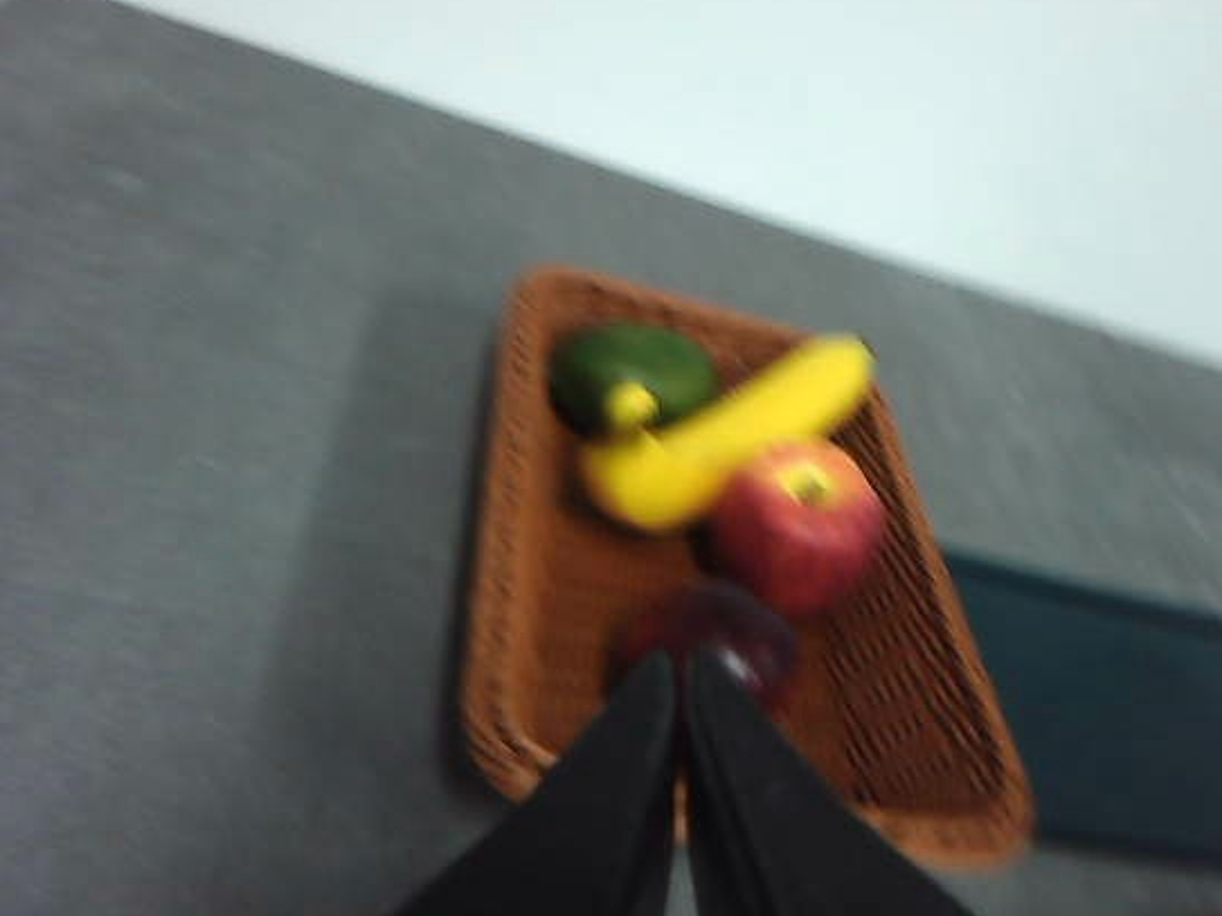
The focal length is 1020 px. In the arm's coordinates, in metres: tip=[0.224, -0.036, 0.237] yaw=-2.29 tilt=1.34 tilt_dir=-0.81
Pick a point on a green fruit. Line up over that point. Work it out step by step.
Green fruit: pixel (633, 370)
Where the gripper would land: below the picture
Error right in the picture ≈ 0.030 m
Error up in the picture ≈ 0.313 m
Picture right, in the arm's axes = (cos(yaw), sin(yaw)) = (cos(-2.29), sin(-2.29)) = (-0.659, -0.752)
Picture up, in the arm's axes = (-sin(yaw), cos(yaw)) = (0.752, -0.659)
Move = error right × picture right + error up × picture up = 0.030 × (-0.659, -0.752) + 0.313 × (0.752, -0.659) = (0.216, -0.229) m
Target = tip + move = (0.224, -0.036) + (0.216, -0.229) = (0.440, -0.265) m
Length of the move = √(0.216² + (-0.229)²) = 0.315 m
Lined up before the move (within 0.02 m)? 0.315 ≥ 0.02, so no
